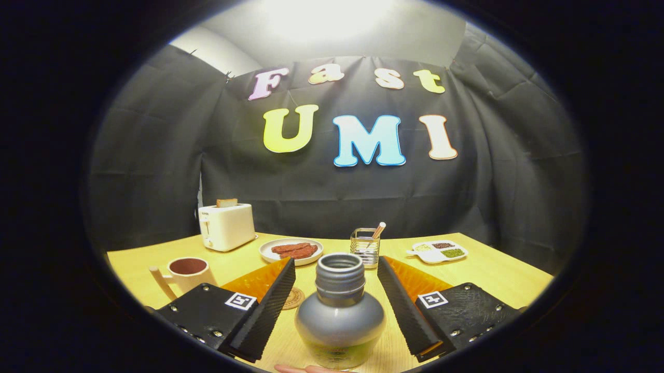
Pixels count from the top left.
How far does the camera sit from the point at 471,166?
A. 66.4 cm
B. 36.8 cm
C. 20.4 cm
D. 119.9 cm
A
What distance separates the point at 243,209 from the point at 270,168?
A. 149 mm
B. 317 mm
B
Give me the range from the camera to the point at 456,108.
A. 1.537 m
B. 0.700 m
B
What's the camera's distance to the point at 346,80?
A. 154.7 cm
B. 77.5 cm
B
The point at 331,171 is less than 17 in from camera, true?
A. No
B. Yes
A
